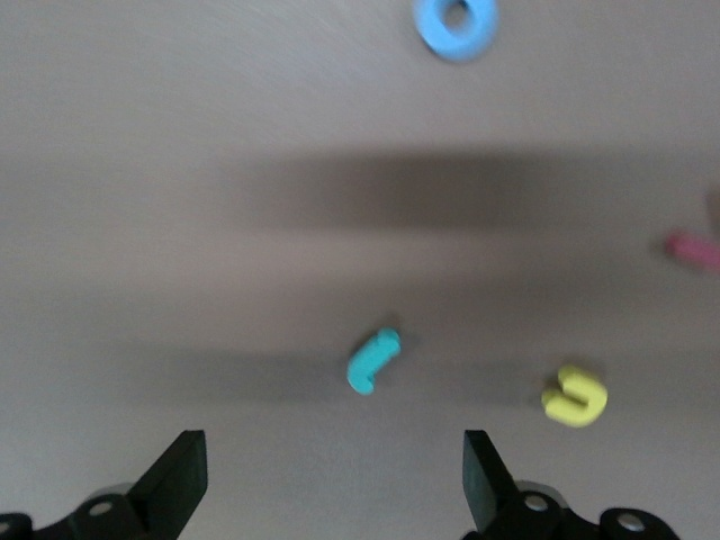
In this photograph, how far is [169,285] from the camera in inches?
7.66

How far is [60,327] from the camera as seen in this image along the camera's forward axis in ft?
0.677

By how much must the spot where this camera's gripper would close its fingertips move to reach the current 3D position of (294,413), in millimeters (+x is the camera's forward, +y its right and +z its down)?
(54, -24, 7)

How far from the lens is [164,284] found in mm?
195

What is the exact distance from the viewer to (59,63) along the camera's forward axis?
0.162m

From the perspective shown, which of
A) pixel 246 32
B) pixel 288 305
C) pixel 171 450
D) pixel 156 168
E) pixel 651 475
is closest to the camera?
pixel 171 450

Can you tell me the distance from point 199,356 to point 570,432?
18.5 cm

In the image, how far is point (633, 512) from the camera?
96 millimetres

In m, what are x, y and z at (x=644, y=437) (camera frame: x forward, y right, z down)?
(0.212, 0.138, 0.080)

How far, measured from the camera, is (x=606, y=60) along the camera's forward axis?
5.99 inches

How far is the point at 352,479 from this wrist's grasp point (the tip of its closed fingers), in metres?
0.084

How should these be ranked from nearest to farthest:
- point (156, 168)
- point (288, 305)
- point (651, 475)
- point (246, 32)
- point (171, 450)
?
point (171, 450)
point (246, 32)
point (156, 168)
point (288, 305)
point (651, 475)

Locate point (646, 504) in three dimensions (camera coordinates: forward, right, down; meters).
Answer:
(0.229, 0.150, 0.121)

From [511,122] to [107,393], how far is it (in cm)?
22.7

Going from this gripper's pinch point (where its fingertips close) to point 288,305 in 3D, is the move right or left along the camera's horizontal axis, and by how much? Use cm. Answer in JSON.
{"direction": "left", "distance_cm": 2.3}

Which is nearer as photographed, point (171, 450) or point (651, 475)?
point (171, 450)

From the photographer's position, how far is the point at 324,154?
17.0 cm

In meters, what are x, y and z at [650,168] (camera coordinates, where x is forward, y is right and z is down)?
(0.165, 0.110, -0.041)

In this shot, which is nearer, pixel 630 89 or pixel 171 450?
pixel 171 450

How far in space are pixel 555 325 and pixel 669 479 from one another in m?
0.113

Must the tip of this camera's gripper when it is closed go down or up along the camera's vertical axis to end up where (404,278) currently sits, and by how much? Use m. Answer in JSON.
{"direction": "up", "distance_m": 0.061}

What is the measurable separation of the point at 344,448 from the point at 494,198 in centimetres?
14.5

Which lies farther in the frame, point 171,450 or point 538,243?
point 538,243

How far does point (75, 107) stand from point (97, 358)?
0.116 meters

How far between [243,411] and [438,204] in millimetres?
140

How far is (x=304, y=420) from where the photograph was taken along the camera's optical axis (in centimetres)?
21.9

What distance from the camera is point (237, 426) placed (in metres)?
0.223
